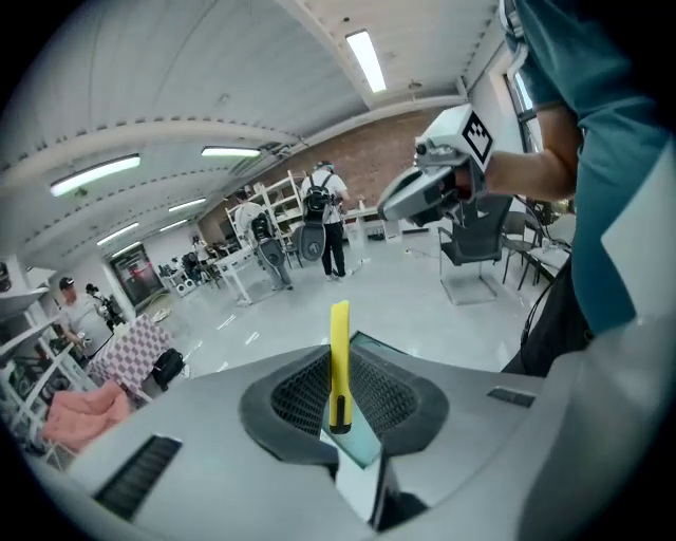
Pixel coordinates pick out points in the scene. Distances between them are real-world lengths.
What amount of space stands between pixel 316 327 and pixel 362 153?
4929 millimetres

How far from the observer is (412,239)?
433.5cm

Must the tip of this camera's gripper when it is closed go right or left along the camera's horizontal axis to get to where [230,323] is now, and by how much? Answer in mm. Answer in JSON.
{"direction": "left", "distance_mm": 2168}

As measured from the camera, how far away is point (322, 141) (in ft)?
14.324

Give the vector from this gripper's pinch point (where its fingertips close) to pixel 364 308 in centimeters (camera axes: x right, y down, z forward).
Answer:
(39.2, 58.4, 224.0)

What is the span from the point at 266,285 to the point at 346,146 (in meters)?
4.823

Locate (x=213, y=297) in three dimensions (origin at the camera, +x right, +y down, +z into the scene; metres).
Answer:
(-3.933, 0.995, 4.243)

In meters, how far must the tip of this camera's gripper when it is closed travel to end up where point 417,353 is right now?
1.794

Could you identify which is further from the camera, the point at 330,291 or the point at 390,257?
the point at 390,257

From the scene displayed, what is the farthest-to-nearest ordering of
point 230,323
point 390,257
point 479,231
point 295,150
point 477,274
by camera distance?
point 295,150, point 390,257, point 230,323, point 477,274, point 479,231

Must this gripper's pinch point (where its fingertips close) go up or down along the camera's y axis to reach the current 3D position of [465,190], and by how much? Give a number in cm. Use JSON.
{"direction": "up", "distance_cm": 17.6}

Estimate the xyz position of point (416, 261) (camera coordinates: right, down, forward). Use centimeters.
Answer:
(165.3, -9.5, 317.5)

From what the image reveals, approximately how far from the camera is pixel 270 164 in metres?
5.346

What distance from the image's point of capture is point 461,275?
2.326m

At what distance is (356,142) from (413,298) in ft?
15.591

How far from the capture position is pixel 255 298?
138.28 inches

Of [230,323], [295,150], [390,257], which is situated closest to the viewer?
[230,323]

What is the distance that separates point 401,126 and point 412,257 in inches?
150.38

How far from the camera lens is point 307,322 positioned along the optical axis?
7.707ft

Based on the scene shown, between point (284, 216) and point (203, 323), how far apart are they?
4236 mm

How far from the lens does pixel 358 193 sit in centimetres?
493.3

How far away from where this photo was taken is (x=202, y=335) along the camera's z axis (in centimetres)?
254.5

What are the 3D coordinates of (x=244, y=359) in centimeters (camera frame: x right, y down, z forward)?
(-132.2, 132.3, 186.5)

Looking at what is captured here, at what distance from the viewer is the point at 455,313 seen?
1719 millimetres

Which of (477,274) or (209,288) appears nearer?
(477,274)

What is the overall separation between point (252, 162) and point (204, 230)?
231.01 inches

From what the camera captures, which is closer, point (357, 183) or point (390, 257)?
point (390, 257)
